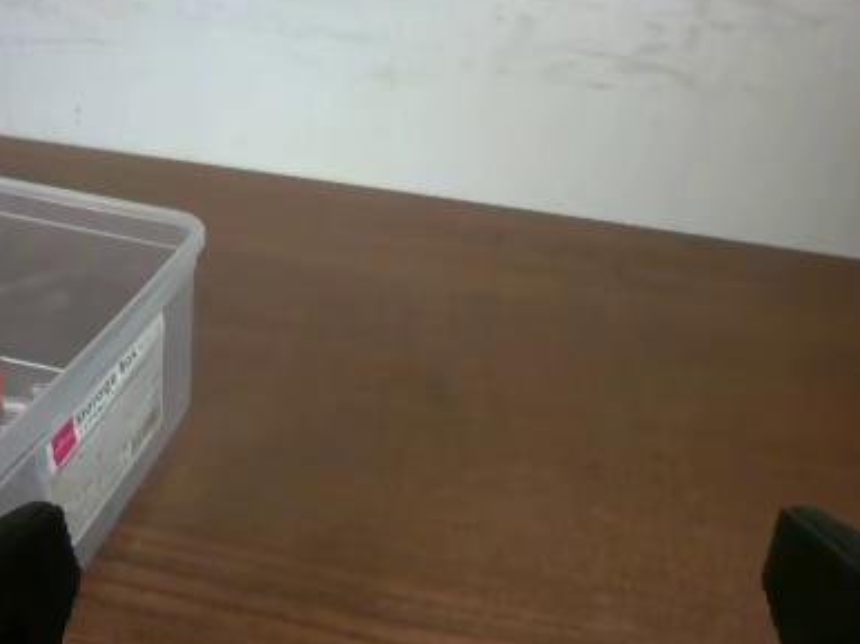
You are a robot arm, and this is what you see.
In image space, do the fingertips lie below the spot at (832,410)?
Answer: Yes.
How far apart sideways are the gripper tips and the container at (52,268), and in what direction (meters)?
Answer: My estimate is 0.176 m to the left.
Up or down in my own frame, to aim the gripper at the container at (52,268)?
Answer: It's down.
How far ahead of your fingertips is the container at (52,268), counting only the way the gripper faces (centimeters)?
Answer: That'd be 24.0 cm.
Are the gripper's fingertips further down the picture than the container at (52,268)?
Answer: Yes.
